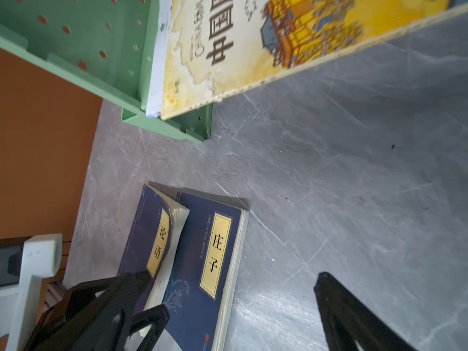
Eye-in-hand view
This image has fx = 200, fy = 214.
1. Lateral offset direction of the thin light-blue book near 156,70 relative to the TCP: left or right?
left
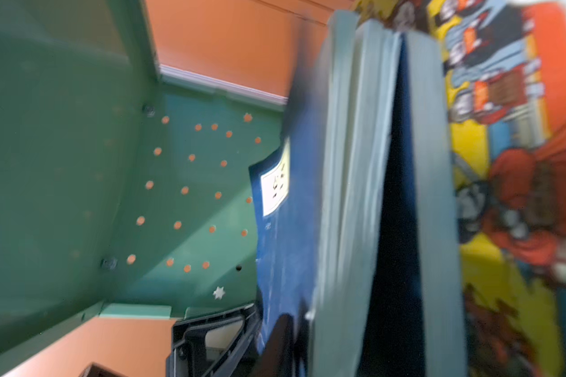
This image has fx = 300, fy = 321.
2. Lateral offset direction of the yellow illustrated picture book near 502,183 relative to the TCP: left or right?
right
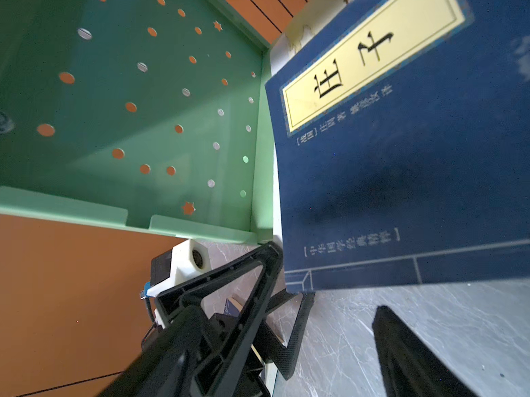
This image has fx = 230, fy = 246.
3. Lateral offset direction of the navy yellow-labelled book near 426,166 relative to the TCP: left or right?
right
